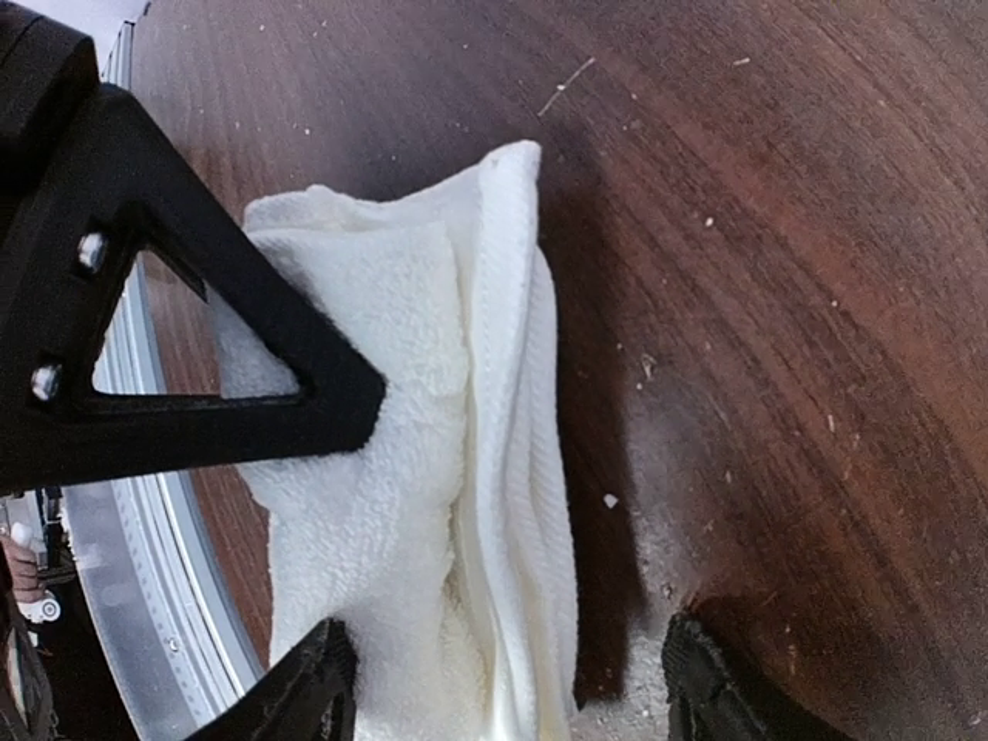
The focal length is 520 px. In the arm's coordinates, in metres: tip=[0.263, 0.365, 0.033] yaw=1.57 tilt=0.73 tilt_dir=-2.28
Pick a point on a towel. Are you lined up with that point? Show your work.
Towel: at (426, 539)
Spot straight below the gripper: (510, 647)
Offset right in the image ≈ -0.014 m
Offset up in the image ≈ 0.022 m
Image right, in the arm's axes = (cos(yaw), sin(yaw)) = (cos(1.57), sin(1.57)) = (0.001, 1.000)
Image up, in the arm's axes = (-sin(yaw), cos(yaw)) = (-1.000, 0.001)
Move = offset right × image right + offset up × image up = -0.014 × (0.001, 1.000) + 0.022 × (-1.000, 0.001) = (-0.022, -0.014) m
Target = tip + move = (0.263, 0.365) + (-0.022, -0.014) = (0.241, 0.351) m
Distance to move = √((-0.022)² + (-0.014)²) = 0.026 m
Lined up (within 0.02 m)? 0.026 ≥ 0.02, so no
